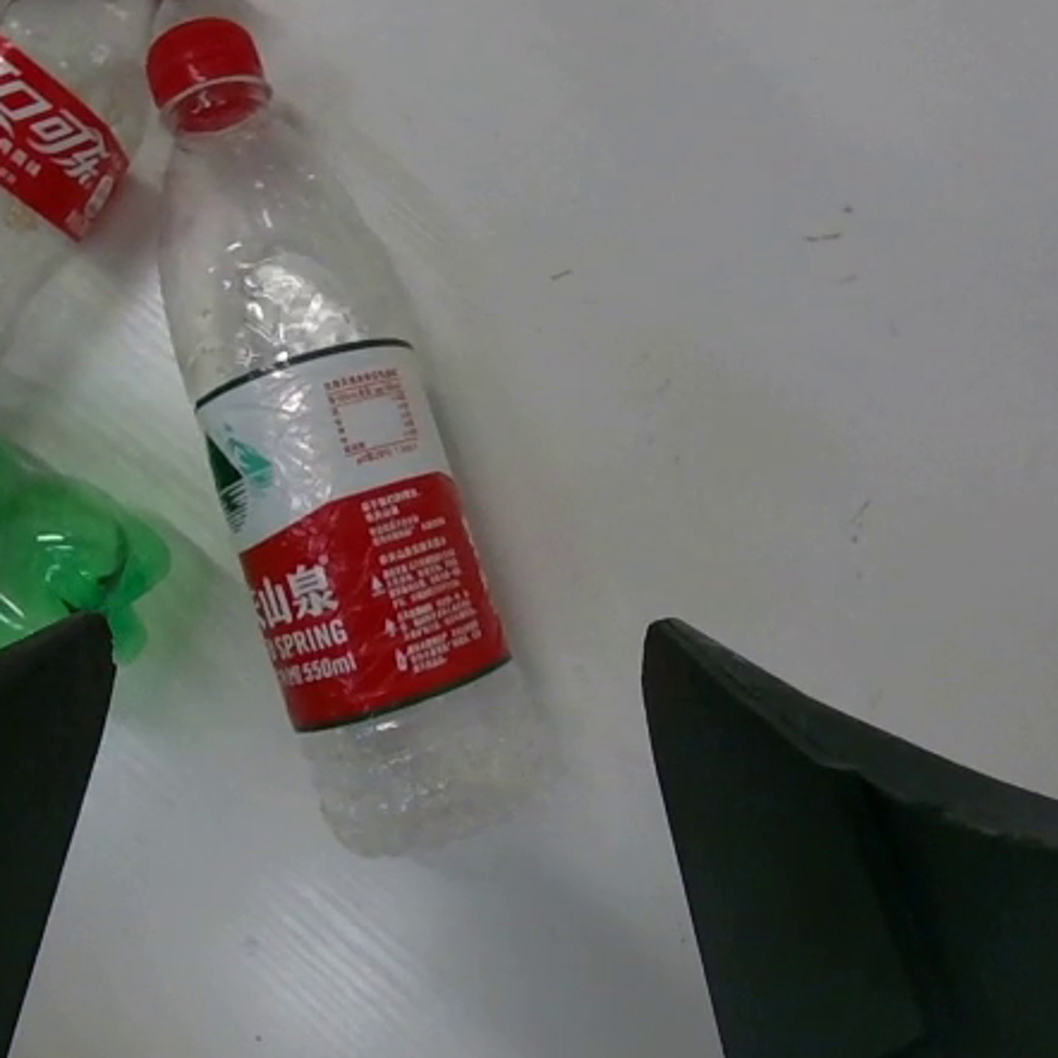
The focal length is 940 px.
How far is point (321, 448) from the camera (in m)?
0.23
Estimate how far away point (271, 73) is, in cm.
29.1
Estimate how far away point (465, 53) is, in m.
0.29
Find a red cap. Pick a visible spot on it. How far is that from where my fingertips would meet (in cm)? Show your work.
Where the fingertips would meet: at (372, 638), depth ≈ 14.9 cm
Red cap: at (204, 51), depth ≈ 24.7 cm
Ahead = object depth − fingertip depth = 24.7 − 14.9 = 9.8 cm
Right of the fingertips ≈ -4.8 cm
Down from the fingertips ≈ -14.3 cm
Distance = √(ahead² + right² + down²) = √(9.8² + (-4.8)² + (-14.3)²) = 18.0 cm
